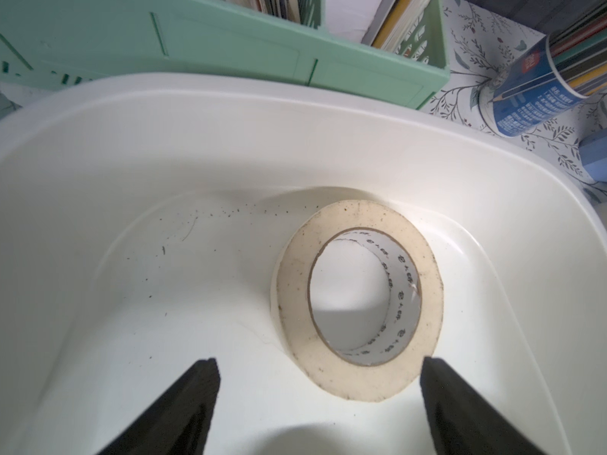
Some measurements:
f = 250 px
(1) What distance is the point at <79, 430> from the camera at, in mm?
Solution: About 144 mm
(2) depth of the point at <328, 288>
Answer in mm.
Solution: About 194 mm
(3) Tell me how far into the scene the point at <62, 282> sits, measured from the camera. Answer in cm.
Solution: About 12.7 cm
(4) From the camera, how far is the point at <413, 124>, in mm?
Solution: About 132 mm
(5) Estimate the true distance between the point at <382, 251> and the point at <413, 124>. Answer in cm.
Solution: About 9.4 cm
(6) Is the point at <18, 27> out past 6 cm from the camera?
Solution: Yep
